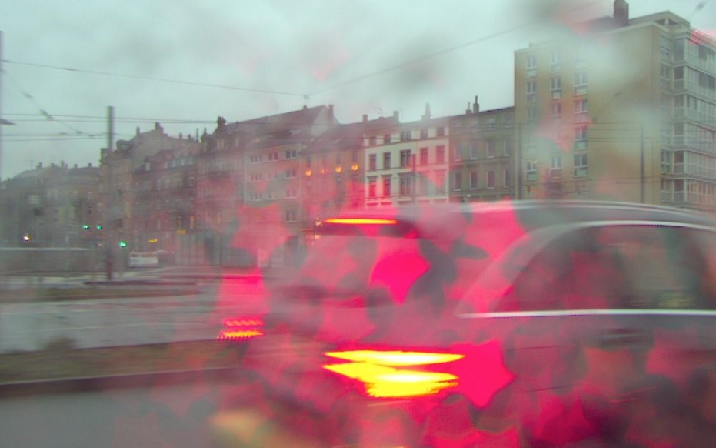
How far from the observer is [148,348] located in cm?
927

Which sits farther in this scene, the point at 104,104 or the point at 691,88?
the point at 691,88

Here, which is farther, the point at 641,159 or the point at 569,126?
the point at 569,126

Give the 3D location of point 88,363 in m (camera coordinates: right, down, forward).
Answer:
(-2.82, 1.40, 7.83)

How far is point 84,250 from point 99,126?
578 inches

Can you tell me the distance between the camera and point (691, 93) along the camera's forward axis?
78.0m

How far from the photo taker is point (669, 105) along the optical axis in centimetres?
7681

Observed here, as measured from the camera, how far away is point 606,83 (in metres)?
76.7

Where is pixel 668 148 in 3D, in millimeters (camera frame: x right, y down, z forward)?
(31222, -7216, 76726)

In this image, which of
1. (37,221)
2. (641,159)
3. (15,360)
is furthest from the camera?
(641,159)

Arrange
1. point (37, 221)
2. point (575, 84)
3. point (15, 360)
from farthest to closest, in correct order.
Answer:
point (575, 84) > point (37, 221) > point (15, 360)

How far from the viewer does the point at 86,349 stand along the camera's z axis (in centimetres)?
904

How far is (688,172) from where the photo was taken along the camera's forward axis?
7717cm

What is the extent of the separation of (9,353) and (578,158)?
75238mm

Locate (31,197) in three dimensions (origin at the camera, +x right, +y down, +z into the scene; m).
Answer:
(-13.35, -1.03, 30.88)

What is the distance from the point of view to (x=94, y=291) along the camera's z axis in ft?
63.9

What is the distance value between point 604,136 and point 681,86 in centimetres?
877

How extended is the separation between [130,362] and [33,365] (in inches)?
36.9

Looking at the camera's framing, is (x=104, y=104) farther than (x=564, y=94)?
No

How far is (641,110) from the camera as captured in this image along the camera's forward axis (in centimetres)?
7401

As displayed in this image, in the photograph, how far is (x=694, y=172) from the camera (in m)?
77.7

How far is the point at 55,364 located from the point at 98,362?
419mm

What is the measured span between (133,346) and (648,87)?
73323 millimetres
